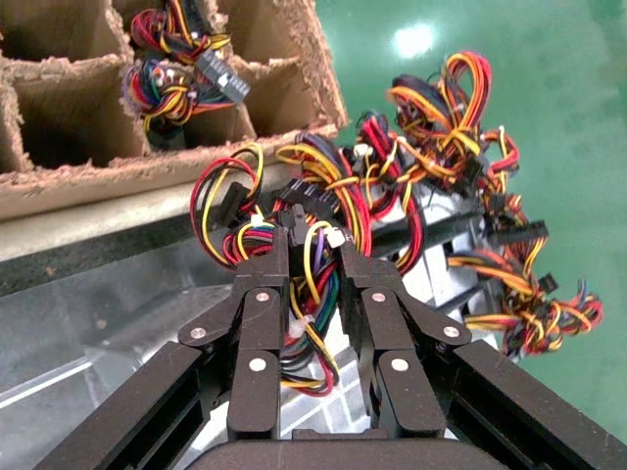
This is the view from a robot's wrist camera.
Operator: Estimate depth: the spot at (402, 253). Round it. Write numbers in words.
Robot: seventeen inches
Operator: Estimate depth: the spot at (210, 21). Round it. Write numbers in words.
Robot: fifteen inches
Operator: Estimate depth: the spot at (143, 23). Round it. Write numbers in words.
Robot: fourteen inches
